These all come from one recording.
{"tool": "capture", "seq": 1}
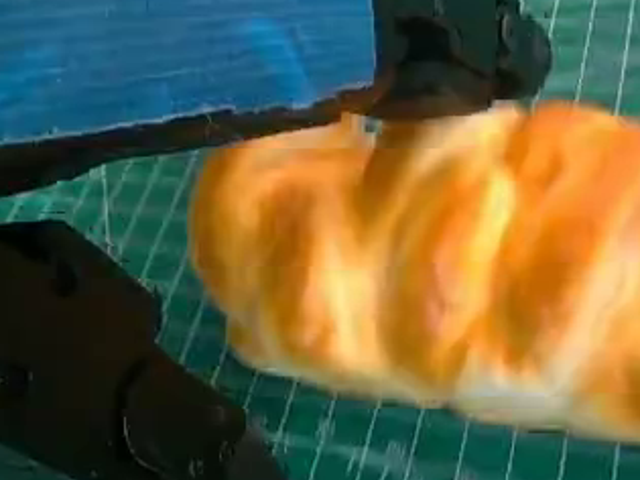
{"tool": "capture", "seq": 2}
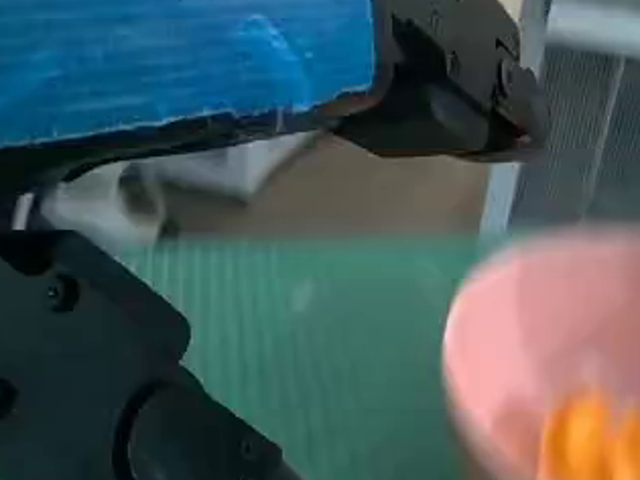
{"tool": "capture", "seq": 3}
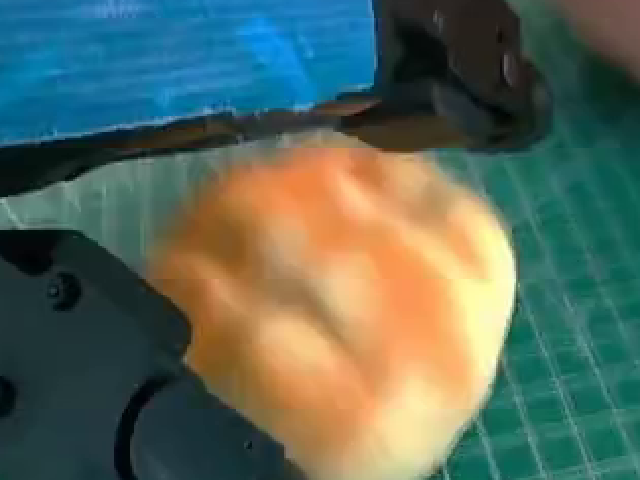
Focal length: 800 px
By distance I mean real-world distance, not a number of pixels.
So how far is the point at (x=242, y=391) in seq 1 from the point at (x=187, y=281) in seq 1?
3.3cm.
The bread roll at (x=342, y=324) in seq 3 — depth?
13.4cm.
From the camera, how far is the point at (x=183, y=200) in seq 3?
20.2cm.
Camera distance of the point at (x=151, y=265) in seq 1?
20.3cm.
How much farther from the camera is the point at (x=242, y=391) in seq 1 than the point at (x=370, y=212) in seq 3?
3.4cm.
